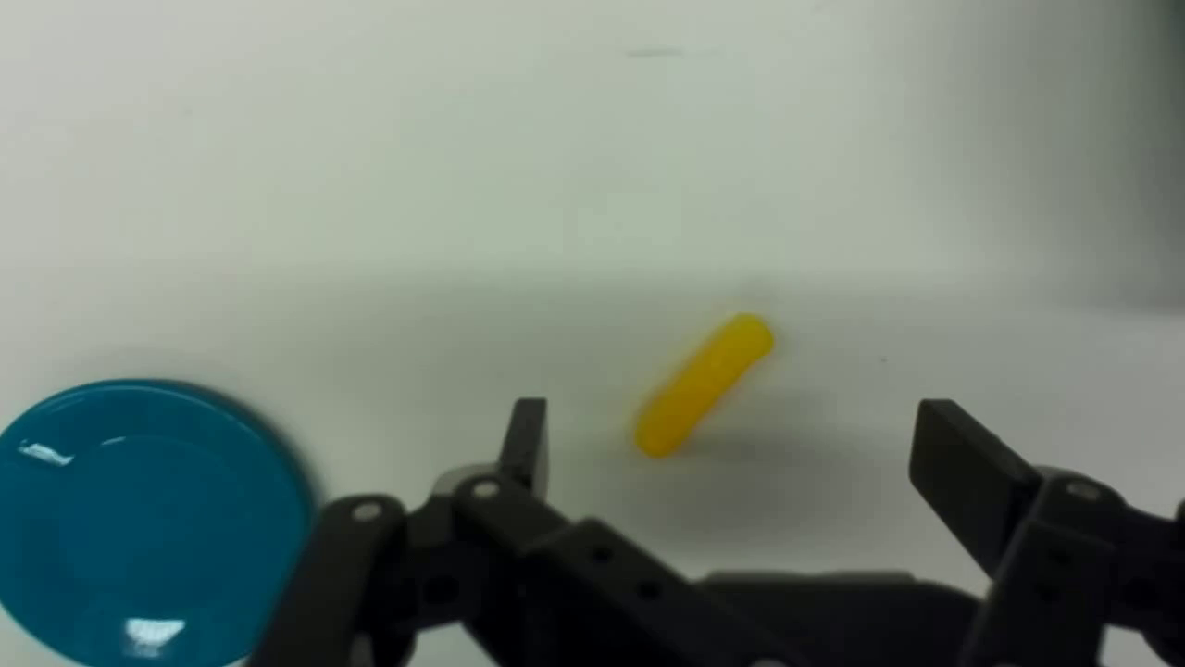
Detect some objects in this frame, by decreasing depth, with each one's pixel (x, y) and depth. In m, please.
blue plate: [155, 522]; 0.209 m
yellow cylindrical stick: [674, 412]; 0.202 m

